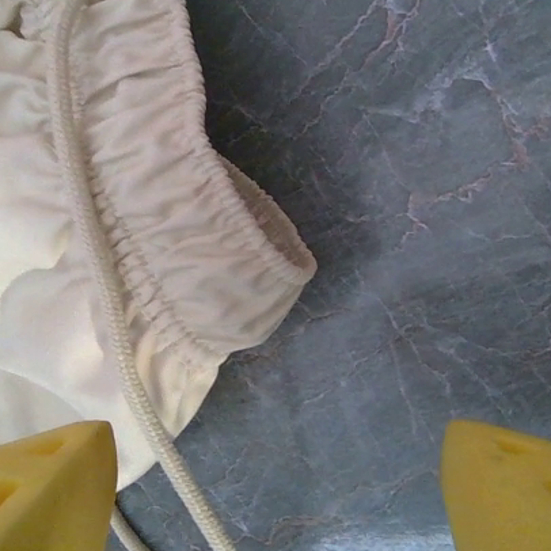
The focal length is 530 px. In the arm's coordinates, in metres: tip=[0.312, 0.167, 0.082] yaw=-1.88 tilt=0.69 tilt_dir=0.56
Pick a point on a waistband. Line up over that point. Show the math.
Waistband: at (163, 197)
Where the gripper would land: (400, 366)
Error right in the image ≈ -0.046 m
Error up in the image ≈ 0.046 m
Image right, in the arm's axes = (cos(yaw), sin(yaw)) = (cos(-1.88), sin(-1.88)) = (-0.304, -0.953)
Image up, in the arm's axes = (-sin(yaw), cos(yaw)) = (0.953, -0.304)
Move = error right × image right + error up × image up = -0.046 × (-0.304, -0.953) + 0.046 × (0.953, -0.304) = (0.058, 0.030) m
Target = tip + move = (0.312, 0.167) + (0.058, 0.030) = (0.370, 0.197) m
Distance to move = √(0.058² + 0.030²) = 0.065 m
Lined up already (within 0.02 m)? 0.065 ≥ 0.02, so no
